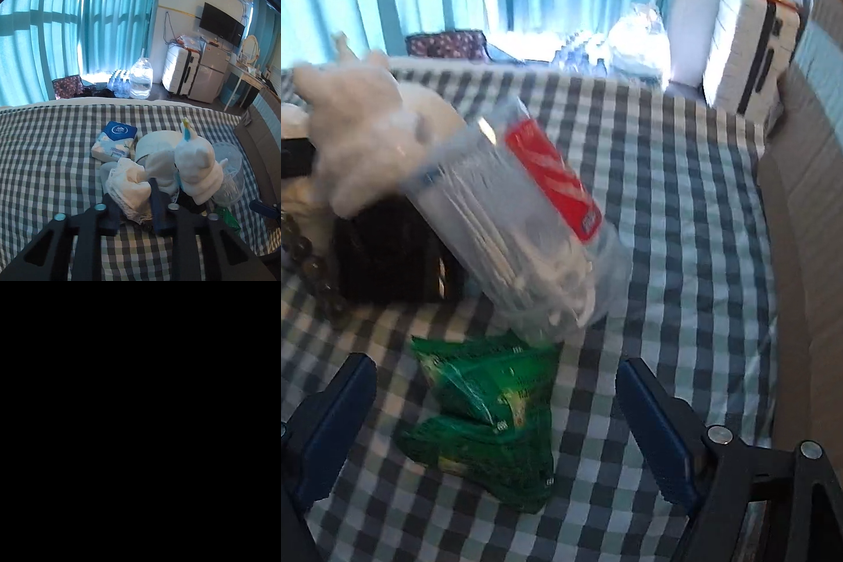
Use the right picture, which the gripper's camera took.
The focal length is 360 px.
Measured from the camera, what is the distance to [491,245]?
128mm

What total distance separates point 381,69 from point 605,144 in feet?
0.51

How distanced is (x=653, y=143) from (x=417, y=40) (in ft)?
4.61

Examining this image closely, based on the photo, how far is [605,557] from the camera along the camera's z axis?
11.5cm

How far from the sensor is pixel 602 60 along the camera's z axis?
1.19m

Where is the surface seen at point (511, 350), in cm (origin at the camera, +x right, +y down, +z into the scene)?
(-2.0, 2.9, 14.7)

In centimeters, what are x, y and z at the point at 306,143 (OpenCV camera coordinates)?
(-9.6, -5.2, 10.4)

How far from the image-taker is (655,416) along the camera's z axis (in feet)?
0.27

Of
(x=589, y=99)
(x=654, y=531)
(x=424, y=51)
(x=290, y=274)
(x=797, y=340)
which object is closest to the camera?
(x=654, y=531)

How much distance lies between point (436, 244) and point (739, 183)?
0.20 metres

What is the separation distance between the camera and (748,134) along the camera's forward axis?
9.71 inches

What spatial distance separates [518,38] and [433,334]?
1951 millimetres

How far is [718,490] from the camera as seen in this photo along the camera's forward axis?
55 millimetres

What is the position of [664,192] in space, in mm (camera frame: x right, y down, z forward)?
(65, -54, 213)

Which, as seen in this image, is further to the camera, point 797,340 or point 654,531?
point 797,340

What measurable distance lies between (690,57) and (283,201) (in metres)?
1.86

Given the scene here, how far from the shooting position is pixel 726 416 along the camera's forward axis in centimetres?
14.6

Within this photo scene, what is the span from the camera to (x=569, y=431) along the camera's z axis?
5.58 inches

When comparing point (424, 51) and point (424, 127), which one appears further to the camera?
point (424, 51)

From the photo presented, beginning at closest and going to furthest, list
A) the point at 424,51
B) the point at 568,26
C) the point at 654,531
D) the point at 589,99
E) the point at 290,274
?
the point at 654,531 < the point at 290,274 < the point at 589,99 < the point at 424,51 < the point at 568,26

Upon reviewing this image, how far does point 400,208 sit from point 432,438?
0.10m

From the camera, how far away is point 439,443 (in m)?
0.12

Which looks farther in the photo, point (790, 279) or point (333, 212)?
point (790, 279)
